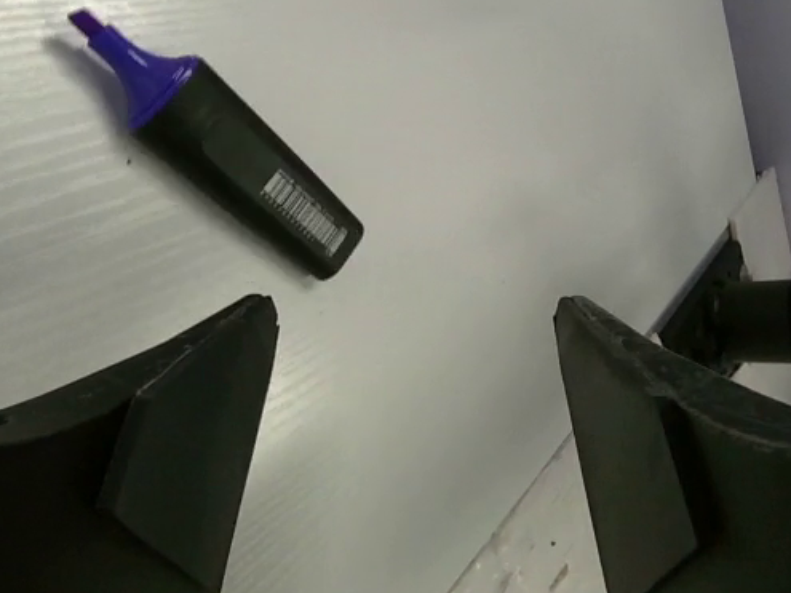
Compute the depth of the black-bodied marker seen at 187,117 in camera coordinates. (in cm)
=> About 15.8 cm.
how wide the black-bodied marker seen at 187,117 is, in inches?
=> About 1.0 in.
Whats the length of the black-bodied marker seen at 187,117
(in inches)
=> About 3.9 in.
